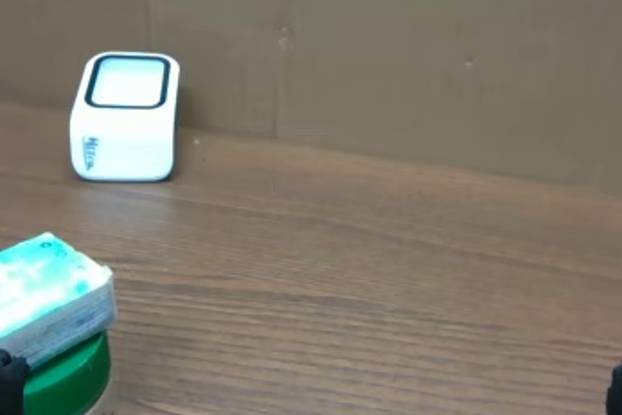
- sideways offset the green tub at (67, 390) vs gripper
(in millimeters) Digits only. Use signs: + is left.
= 102
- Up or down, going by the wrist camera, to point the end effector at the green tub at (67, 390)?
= down
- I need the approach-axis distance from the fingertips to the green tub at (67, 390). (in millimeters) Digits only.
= 94
